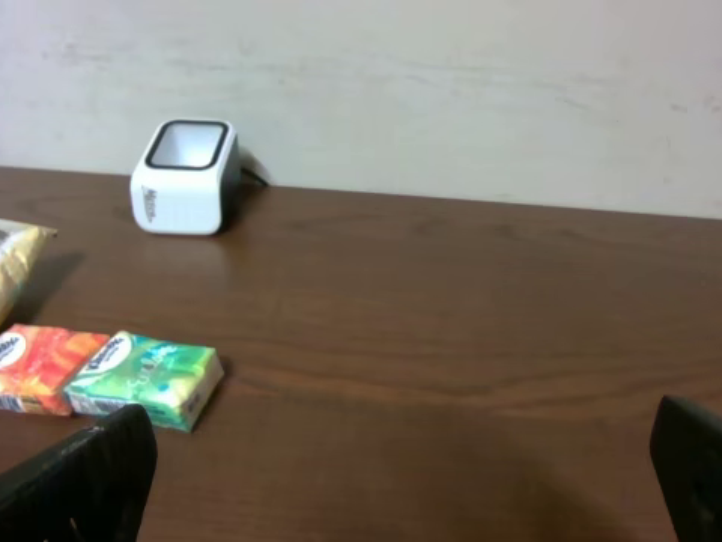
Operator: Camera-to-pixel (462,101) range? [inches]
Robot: 20.8 inches
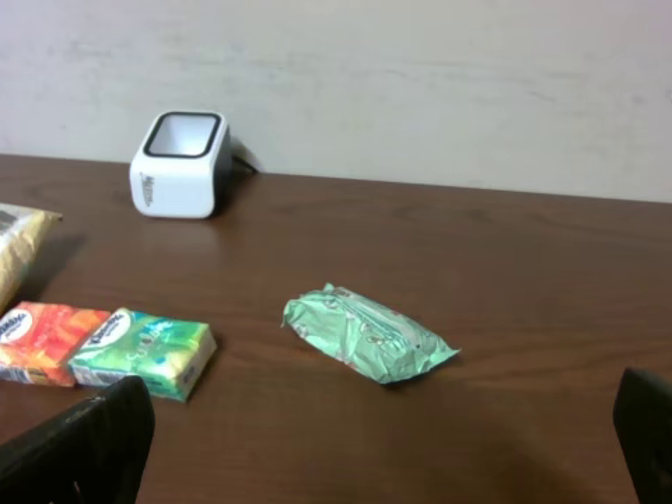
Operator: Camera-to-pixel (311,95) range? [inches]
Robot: 21.7 inches
